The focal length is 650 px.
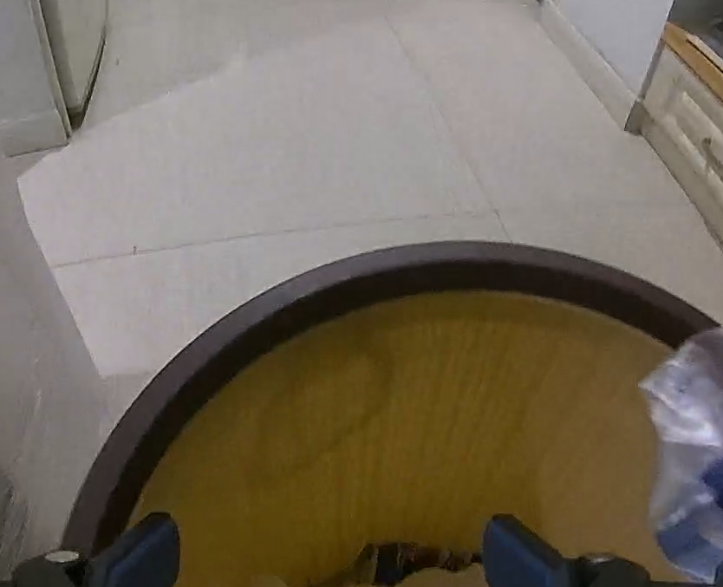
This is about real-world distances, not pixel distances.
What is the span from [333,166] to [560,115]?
19.45 inches

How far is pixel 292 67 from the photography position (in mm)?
1248

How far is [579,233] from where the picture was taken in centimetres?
99.9

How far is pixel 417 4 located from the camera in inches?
58.71

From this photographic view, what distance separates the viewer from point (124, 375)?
2.532 feet

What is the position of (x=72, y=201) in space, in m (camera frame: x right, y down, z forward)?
(-0.461, -0.158, 0.967)

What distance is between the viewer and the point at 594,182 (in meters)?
1.090

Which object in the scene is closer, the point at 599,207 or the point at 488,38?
the point at 599,207

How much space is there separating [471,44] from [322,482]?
1.296 metres

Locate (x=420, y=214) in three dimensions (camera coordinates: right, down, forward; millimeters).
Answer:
(91, -122, 993)

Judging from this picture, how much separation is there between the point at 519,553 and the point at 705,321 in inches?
5.54

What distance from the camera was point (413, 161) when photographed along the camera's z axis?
1.076 m

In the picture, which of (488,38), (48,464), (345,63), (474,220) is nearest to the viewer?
(48,464)

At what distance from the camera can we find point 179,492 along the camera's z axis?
0.188 metres

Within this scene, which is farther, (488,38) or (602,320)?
(488,38)

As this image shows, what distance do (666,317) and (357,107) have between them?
1.023m

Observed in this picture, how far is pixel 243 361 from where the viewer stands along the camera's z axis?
0.634ft

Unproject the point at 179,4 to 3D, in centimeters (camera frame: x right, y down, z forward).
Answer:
(-43.3, -71.9, 143.6)

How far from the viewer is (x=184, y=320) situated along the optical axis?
2.730 feet

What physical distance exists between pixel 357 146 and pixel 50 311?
0.752 m

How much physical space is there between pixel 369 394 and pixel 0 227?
245mm

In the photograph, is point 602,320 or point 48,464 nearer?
point 602,320

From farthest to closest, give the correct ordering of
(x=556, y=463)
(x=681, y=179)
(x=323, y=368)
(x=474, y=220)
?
(x=681, y=179)
(x=474, y=220)
(x=556, y=463)
(x=323, y=368)
